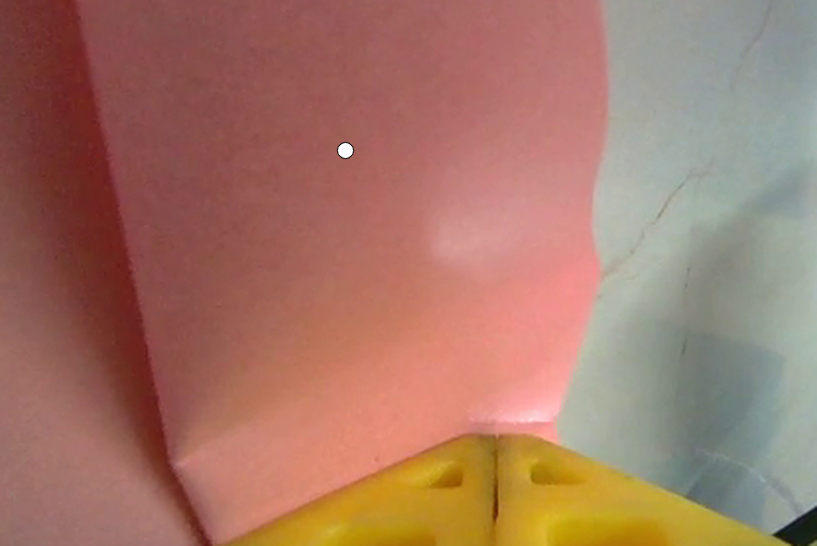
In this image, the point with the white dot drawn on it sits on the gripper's left.
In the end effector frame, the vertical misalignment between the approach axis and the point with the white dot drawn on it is 4cm up.
